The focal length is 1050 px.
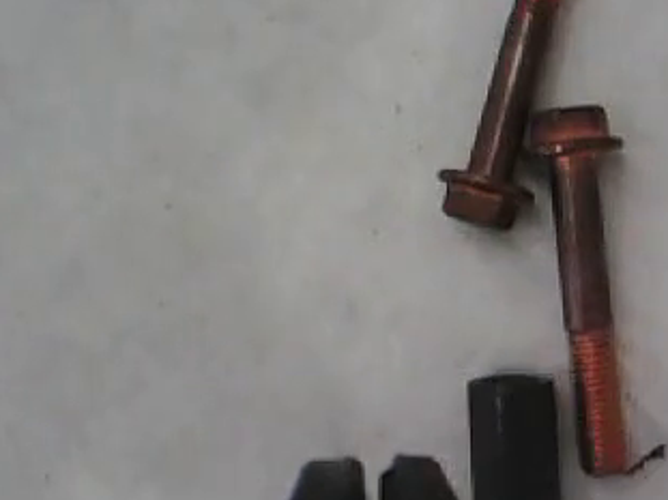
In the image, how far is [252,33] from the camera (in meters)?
0.233

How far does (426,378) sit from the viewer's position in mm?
225

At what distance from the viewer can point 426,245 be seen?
0.224 metres

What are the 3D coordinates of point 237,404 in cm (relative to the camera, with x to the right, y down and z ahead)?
(-2.1, 3.4, 23.5)

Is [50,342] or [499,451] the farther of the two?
[50,342]

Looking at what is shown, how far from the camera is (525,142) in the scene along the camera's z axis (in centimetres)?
21.4

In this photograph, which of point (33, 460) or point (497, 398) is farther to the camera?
point (33, 460)

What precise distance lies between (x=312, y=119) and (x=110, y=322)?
6.6 cm

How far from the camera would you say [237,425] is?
23.5 centimetres

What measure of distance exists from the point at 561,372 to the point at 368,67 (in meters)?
0.077

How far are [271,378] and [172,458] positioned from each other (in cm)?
2.9

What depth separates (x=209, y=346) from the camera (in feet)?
0.777

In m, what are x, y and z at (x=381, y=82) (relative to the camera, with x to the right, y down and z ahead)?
(0.010, -0.036, 0.226)

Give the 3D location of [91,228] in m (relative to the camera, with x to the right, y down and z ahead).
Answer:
(-0.056, -0.005, 0.243)

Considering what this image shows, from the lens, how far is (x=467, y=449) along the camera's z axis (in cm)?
22.3

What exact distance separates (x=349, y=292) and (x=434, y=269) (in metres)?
0.020

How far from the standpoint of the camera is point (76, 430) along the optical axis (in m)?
0.245

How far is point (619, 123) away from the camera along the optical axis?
8.43 inches

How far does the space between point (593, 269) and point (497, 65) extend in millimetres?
47

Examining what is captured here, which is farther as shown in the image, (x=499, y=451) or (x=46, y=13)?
(x=46, y=13)

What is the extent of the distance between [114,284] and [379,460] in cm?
14.5
